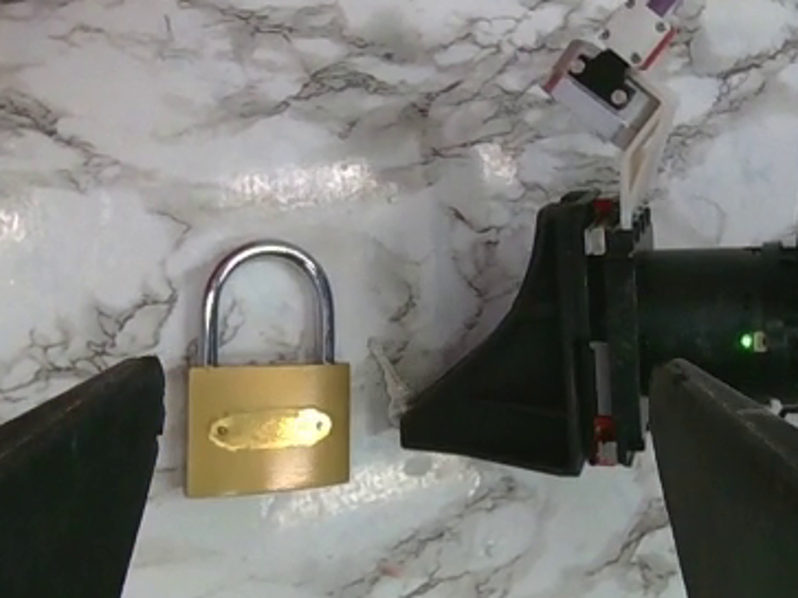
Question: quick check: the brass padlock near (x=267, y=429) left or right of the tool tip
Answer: Left.

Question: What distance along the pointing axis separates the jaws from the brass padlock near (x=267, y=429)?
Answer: Approx. 87mm.

